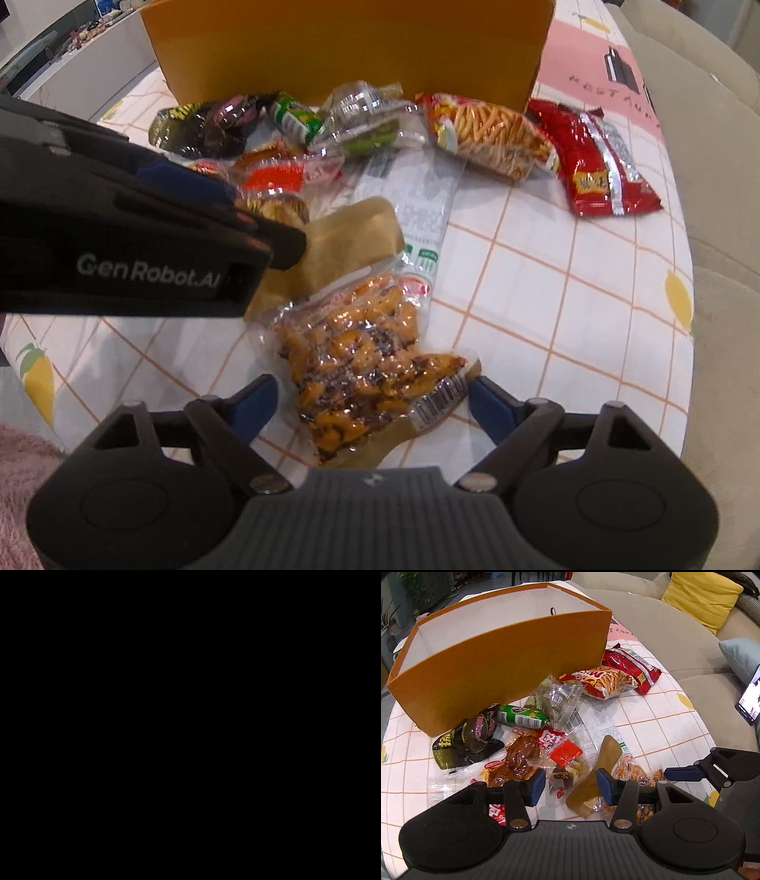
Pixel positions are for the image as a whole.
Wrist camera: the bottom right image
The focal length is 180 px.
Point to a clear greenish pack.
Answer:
(556, 700)

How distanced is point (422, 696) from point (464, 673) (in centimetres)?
5.8

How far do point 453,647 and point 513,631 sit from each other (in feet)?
0.213

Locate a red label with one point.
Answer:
(566, 754)

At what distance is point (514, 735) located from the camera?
203mm

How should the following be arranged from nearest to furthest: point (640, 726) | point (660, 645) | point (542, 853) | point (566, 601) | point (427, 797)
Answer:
point (542, 853)
point (427, 797)
point (640, 726)
point (566, 601)
point (660, 645)

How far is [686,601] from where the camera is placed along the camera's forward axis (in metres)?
0.602

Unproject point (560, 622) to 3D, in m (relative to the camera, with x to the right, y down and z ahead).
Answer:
(-0.013, -0.123, 0.174)

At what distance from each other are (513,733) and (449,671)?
0.105 m

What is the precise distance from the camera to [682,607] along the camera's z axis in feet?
2.118

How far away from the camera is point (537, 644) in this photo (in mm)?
183

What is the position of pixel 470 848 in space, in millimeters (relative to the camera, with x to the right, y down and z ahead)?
(-33, 39, 41)

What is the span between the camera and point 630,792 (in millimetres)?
85

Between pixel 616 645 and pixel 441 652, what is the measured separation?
30.7 centimetres

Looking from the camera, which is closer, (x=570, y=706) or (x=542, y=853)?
(x=542, y=853)

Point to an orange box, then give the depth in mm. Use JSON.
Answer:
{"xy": [504, 667], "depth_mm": 185}

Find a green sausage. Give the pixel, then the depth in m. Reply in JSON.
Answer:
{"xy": [523, 716], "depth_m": 0.192}

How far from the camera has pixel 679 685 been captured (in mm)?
298

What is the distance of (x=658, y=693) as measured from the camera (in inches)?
10.83

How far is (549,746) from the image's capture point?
19.3cm

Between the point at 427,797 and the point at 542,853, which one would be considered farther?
the point at 427,797

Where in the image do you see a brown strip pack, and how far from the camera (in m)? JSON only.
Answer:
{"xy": [590, 782], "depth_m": 0.163}

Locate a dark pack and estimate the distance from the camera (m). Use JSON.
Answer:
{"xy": [468, 743], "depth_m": 0.176}
